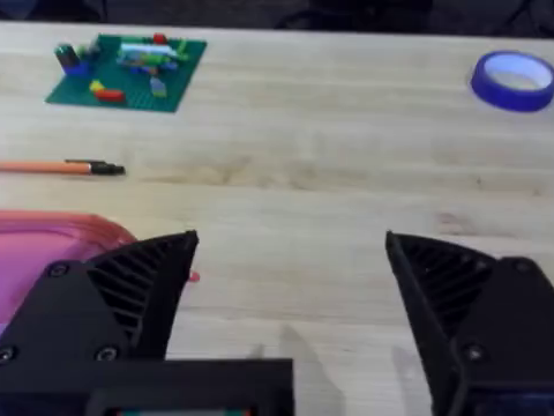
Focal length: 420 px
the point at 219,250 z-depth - 376mm
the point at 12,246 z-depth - 284mm
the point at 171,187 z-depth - 425mm
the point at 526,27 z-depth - 1933mm
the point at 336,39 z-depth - 603mm
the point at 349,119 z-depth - 488mm
